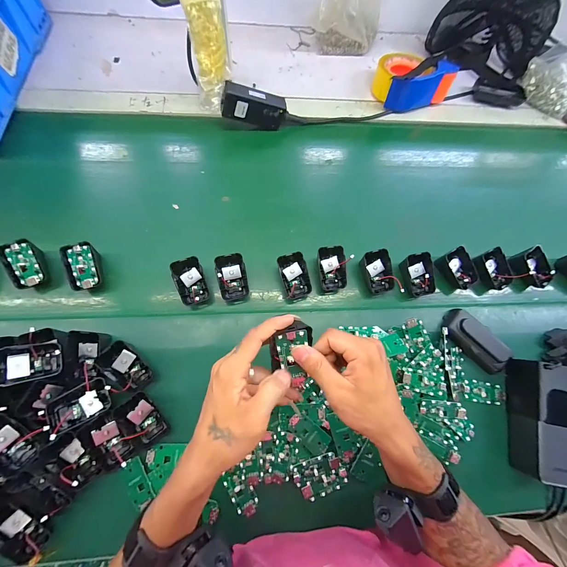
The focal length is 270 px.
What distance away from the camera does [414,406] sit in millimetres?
387

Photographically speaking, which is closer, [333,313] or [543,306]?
[333,313]

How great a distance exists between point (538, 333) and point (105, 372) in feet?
2.195

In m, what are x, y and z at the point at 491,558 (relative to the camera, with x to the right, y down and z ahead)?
(0.206, 0.272, 0.267)

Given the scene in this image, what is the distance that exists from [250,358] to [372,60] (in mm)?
737

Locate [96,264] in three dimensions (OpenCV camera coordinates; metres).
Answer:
(-0.286, -0.028, 0.411)

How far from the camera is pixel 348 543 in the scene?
0.304 meters

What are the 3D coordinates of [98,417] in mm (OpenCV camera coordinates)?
(-230, 166, 335)

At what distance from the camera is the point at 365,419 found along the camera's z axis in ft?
0.785

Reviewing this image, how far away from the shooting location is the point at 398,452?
0.807ft

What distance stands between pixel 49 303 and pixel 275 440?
0.392 metres

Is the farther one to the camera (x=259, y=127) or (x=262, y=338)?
(x=259, y=127)

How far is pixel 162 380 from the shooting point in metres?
0.374

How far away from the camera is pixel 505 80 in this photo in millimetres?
638

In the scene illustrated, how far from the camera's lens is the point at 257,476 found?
0.361 meters

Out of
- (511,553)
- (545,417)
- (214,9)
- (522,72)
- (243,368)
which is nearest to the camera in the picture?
(214,9)

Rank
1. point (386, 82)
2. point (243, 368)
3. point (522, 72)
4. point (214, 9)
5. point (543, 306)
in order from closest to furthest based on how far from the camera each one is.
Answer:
point (214, 9) → point (243, 368) → point (543, 306) → point (386, 82) → point (522, 72)

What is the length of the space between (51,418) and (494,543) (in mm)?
512

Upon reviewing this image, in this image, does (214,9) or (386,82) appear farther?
(386,82)

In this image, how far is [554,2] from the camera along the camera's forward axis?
0.540m

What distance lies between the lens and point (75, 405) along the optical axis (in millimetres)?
347

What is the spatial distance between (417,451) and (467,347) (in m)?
0.241

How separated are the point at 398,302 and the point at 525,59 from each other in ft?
2.205
